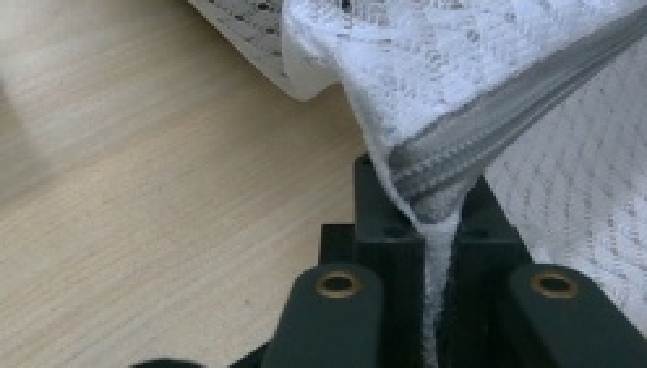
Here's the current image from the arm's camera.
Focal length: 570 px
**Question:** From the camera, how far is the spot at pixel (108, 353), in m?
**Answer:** Depth: 0.131 m.

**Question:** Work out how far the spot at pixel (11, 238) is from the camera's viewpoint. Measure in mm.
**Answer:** Approximately 144 mm.

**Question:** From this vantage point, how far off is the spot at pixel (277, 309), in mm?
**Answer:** Roughly 138 mm.

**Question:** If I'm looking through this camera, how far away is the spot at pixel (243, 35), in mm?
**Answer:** Depth: 155 mm.

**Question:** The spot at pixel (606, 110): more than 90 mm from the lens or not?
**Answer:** yes

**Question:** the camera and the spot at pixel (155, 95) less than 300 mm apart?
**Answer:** yes

